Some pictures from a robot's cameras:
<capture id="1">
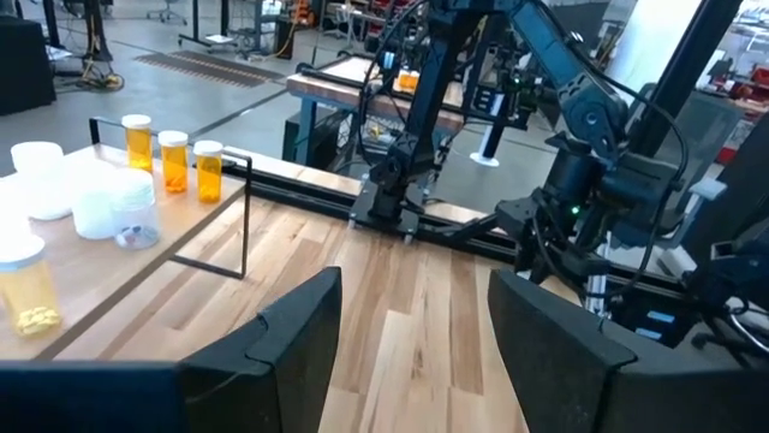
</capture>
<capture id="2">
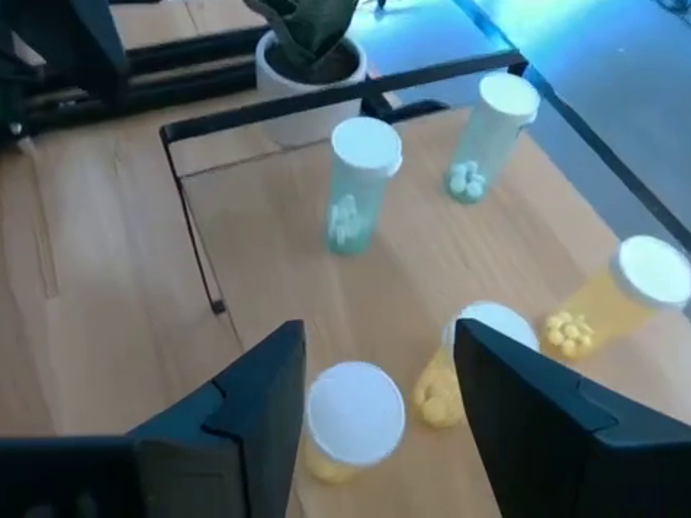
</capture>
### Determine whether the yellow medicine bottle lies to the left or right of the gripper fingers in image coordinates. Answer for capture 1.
left

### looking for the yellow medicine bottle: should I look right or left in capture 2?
right

